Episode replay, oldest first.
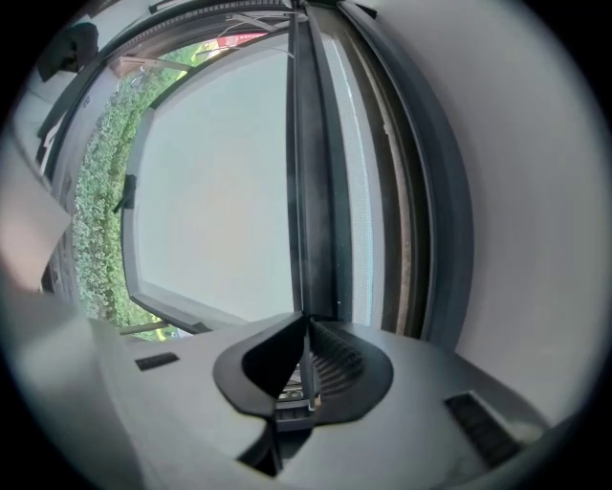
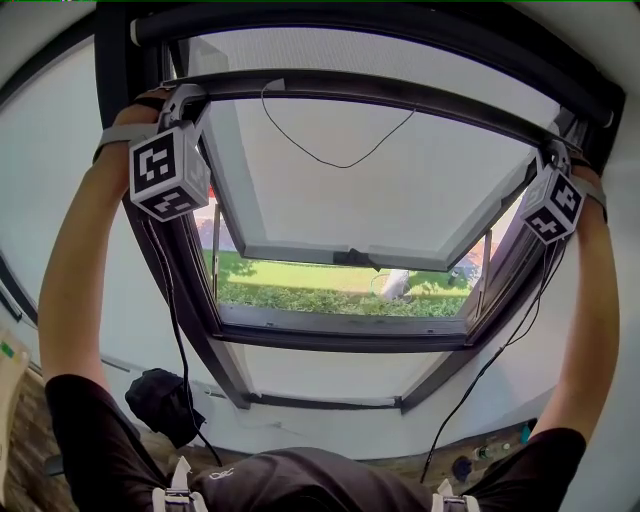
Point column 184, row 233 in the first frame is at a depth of 27.4 centimetres.
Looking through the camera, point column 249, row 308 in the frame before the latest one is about 24.2 centimetres away.
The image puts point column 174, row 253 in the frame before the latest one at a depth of 28.4 centimetres.
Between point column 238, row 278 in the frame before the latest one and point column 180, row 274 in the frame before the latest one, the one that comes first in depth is point column 238, row 278 in the frame before the latest one.
